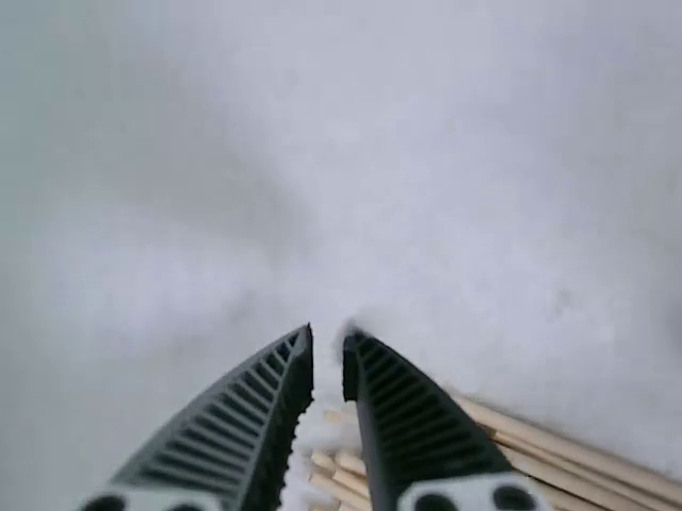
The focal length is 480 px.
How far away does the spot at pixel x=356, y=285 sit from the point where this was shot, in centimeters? 16.3 cm from the camera.
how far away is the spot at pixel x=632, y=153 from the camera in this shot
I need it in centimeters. It's 15.3 cm away.
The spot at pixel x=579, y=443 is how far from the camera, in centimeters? 18.0 cm or so.
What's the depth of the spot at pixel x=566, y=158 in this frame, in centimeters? 15.3 cm or so.
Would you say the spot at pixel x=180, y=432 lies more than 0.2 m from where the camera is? no
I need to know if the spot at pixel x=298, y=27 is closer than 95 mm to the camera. no
